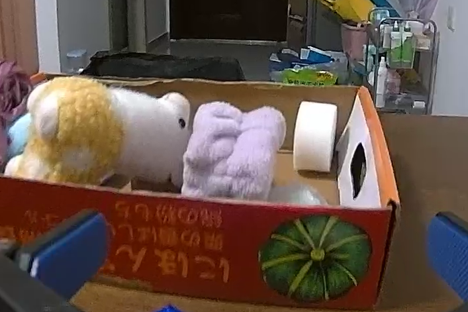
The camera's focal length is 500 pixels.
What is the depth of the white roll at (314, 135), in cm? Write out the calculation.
Real span ~ 6.0 cm
Edge pixels: (311, 172), (318, 103)
Span in pixels = sqrt((318 - 311)**2 + (172 - 103)**2) = 69 px
Distance from the camera = focal length * real span / span in pixels = 500 * 6.0 / 69 = 43.5 cm
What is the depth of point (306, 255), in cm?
25.1
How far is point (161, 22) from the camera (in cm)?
477.3
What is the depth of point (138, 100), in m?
0.310
